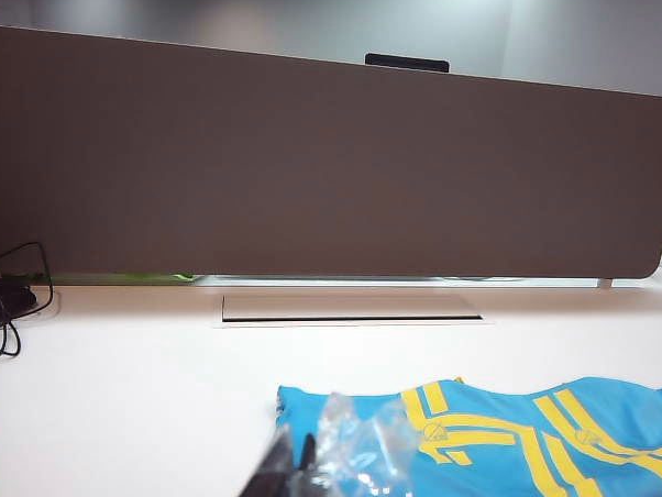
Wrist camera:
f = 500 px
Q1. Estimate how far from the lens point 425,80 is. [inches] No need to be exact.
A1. Point 425,80 sits about 29 inches away.

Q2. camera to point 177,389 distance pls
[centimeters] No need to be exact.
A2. Roughly 51 centimeters.

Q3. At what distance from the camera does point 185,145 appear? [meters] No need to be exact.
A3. It's 0.72 meters away.

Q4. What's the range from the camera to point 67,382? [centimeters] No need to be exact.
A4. Roughly 51 centimeters from the viewpoint.

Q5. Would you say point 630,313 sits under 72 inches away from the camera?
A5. Yes.

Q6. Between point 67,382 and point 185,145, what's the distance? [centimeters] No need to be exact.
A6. 35 centimeters or so.

